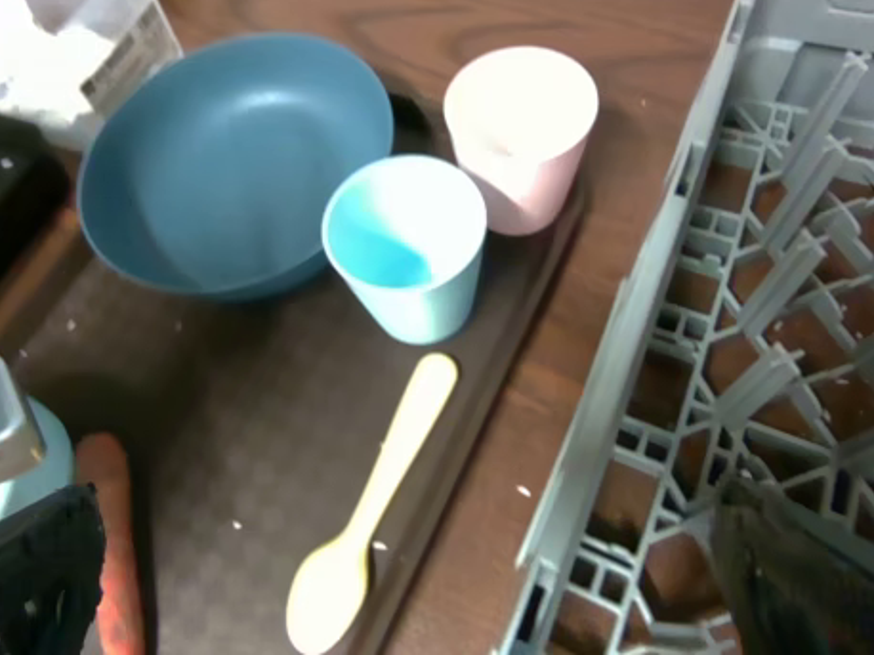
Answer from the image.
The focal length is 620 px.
What lateral offset do the fingertips have to make up to be aligned with the spoon? Answer in centimetres.
For the spoon: 3.1 cm to the left.
Ignoring left-right and up-down, how far ahead of the fingers along the gripper's axis is the spoon? Answer in centimetres.
Approx. 14.4 cm.
Along the approach vector, what's the offset from the TCP to the carrot? Answer in centimetres.
19.3 cm.
Is the tool tip left of the carrot?
No.
How much up or down, in tool terms, separates the jaws' aim from the spoon? Answer in centimetres.
16.9 cm down relative to the gripper axis.
